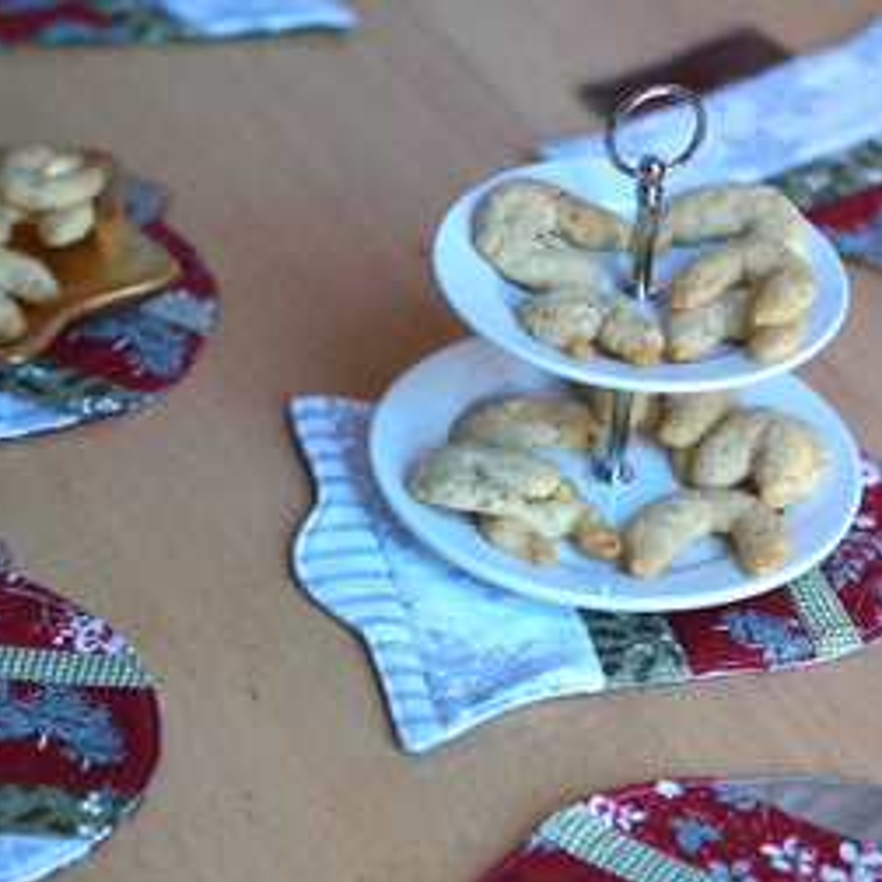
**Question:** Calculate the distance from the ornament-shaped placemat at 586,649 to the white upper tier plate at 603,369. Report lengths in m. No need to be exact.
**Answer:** roughly 0.10 m

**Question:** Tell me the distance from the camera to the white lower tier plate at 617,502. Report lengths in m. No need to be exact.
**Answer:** roughly 0.94 m

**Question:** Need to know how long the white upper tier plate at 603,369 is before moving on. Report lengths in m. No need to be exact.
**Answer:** roughly 0.12 m

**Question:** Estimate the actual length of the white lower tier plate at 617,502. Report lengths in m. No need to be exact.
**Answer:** roughly 0.15 m

